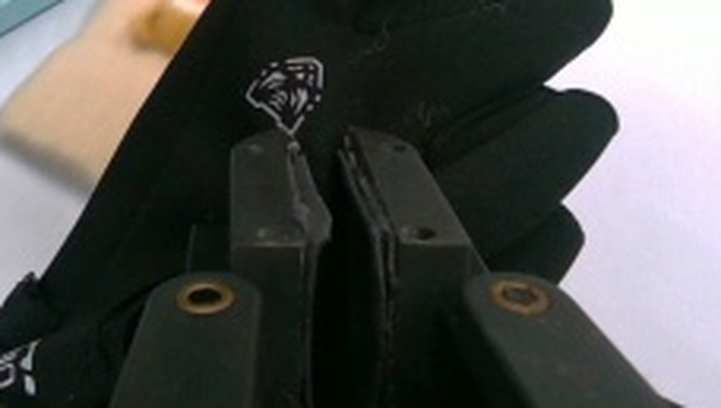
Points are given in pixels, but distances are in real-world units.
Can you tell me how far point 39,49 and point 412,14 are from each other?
23.2cm

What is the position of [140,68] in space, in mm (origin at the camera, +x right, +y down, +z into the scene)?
(-90, -56, 270)

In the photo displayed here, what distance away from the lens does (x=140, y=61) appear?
10.68 inches

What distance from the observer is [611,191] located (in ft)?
0.938

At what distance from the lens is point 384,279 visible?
3.16 inches

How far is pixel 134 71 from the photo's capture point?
0.267 m

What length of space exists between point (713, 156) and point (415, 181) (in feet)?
0.811

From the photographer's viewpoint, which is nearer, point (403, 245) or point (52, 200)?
point (403, 245)

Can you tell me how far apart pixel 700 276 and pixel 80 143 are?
232mm

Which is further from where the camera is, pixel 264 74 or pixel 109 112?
pixel 109 112

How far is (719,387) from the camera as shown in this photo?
253 mm

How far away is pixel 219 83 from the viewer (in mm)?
103

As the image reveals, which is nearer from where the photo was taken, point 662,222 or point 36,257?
point 36,257

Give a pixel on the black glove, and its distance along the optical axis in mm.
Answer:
[381,39], 120 mm

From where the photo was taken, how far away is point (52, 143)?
24.5 centimetres

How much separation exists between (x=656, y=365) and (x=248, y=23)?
0.205 m

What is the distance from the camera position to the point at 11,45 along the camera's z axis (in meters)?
0.292

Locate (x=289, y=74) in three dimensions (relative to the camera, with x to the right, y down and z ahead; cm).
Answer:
(-1.2, -2.1, 10.8)
